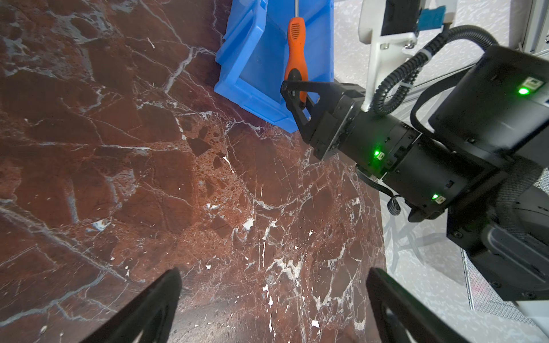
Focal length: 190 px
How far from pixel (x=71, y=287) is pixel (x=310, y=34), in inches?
~17.8 inches

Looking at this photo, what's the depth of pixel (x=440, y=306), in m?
~0.577 meters

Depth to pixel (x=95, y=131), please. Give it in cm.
~19.0 centimeters

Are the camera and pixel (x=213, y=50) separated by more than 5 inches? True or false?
true

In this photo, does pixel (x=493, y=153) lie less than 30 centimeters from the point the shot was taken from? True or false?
true

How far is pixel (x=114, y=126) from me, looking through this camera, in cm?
~20.1 centimeters

